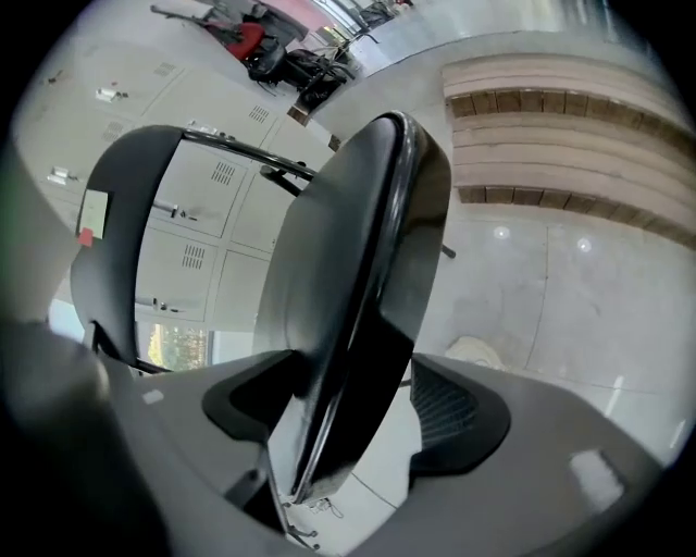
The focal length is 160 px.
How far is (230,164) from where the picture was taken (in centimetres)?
41.4

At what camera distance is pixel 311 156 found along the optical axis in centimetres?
63.7

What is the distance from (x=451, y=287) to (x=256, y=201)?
74.1 cm

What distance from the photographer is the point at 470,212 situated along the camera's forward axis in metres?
0.49

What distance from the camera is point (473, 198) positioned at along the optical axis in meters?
0.46

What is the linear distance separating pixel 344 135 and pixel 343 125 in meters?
0.09

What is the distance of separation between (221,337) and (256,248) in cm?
77.2

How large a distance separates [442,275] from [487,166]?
0.38 meters

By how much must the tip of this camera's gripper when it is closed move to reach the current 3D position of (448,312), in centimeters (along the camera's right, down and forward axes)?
(31.7, 7.6, 37.5)

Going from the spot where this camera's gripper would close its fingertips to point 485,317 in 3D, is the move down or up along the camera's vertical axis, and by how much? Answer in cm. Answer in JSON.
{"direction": "down", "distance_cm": 7.6}

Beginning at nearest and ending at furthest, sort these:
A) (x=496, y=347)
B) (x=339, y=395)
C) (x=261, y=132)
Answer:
(x=339, y=395) → (x=496, y=347) → (x=261, y=132)

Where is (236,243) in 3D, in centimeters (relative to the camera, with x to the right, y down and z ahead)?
(-40.2, -10.4, 49.2)

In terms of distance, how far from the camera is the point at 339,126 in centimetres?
93.4

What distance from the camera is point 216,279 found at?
458mm

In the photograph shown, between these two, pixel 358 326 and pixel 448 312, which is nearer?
pixel 358 326

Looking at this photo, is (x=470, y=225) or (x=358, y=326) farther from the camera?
(x=470, y=225)

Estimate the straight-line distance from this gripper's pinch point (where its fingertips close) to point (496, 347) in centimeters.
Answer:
50.4

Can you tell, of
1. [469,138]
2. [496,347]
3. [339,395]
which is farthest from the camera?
[469,138]

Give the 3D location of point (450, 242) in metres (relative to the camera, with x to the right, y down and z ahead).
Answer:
(0.347, -0.111, 0.527)

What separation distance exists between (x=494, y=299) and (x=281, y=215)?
0.78m

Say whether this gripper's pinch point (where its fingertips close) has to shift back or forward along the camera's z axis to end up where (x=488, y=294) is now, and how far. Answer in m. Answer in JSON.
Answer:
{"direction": "forward", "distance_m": 0.297}

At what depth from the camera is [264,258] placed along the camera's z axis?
0.58 metres

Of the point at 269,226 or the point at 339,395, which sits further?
the point at 269,226

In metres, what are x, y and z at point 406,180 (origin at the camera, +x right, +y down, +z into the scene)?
(0.026, -0.046, 0.073)

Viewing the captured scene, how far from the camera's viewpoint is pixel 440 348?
0.47 m

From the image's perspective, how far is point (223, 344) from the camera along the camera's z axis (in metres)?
0.84

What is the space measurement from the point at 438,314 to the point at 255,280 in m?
0.67
